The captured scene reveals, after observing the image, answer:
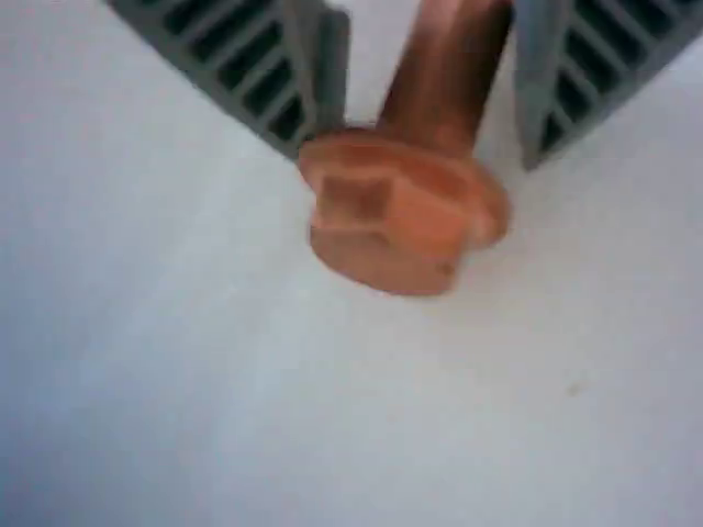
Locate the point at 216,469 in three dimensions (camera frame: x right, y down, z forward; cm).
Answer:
(-3.9, 6.0, 14.4)

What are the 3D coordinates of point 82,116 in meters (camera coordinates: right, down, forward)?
(-0.064, -0.035, 0.119)

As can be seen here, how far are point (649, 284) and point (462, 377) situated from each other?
6.2 centimetres

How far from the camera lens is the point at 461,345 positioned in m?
0.147

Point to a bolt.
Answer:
(401,214)

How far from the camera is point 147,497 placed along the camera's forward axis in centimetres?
14.3

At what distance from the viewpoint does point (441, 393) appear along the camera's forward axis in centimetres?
14.9

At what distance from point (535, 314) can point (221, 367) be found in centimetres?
9.2

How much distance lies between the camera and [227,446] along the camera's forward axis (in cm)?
14.3

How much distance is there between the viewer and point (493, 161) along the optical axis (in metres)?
0.137

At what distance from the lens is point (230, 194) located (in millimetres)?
127

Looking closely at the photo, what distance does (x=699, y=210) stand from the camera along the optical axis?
5.65 inches

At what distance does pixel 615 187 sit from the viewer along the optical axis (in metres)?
0.141
